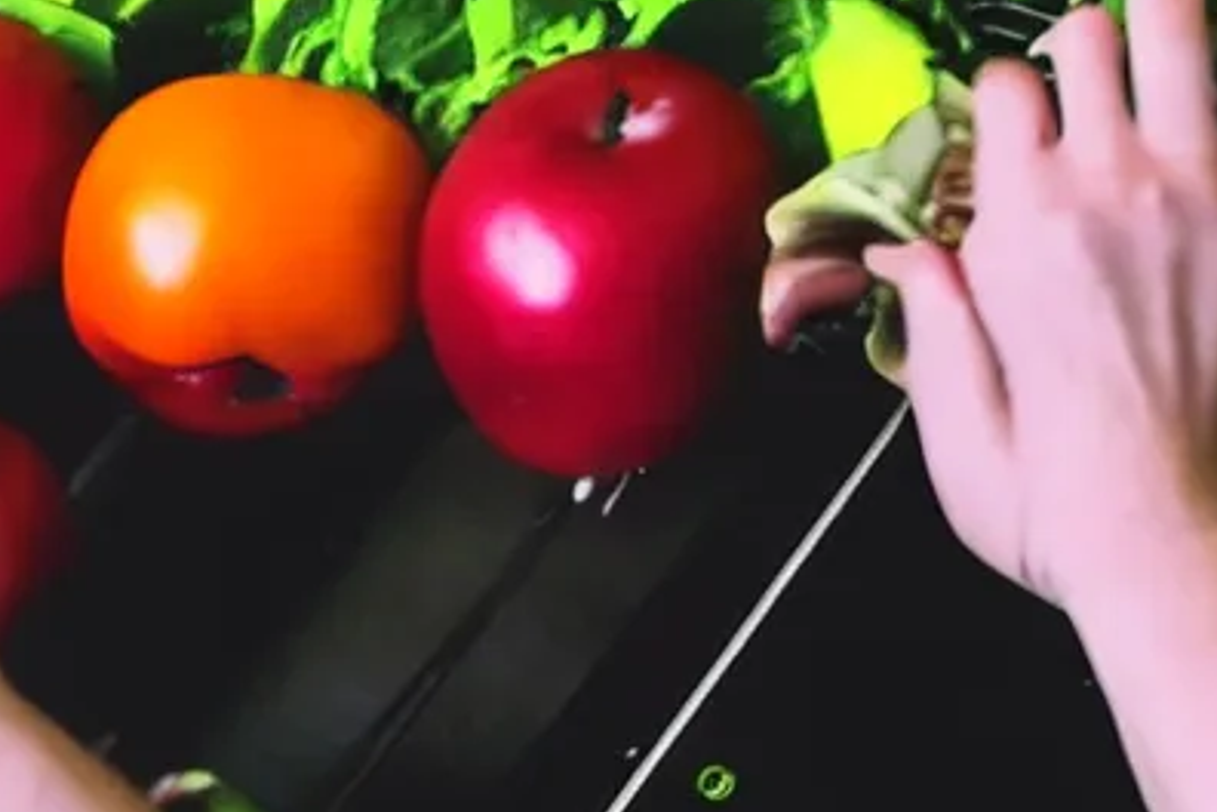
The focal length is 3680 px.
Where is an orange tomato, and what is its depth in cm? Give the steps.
Location: (244, 238)
Opposite edges: (66, 290), (428, 183)
Span in the image = √((428 − 66)² + (290 − 183)²) = 377 px
Physical span ≈ 8.3 cm
Distance = focal length × physical span ÷ span in the image = 3680 × 8.3 ÷ 377 = 81.0 cm
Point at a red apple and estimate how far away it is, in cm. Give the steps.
Location: (597, 259)
Opposite edges: (533, 465), (662, 56)
Span in the image = √((662 − 533)² + (465 − 56)²) = 429 px
Physical span ≈ 9.1 cm
Distance = focal length × physical span ÷ span in the image = 3680 × 9.1 ÷ 429 = 78.1 cm
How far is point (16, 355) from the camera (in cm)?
83.8
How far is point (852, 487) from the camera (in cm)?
78.4
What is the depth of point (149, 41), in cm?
86.6
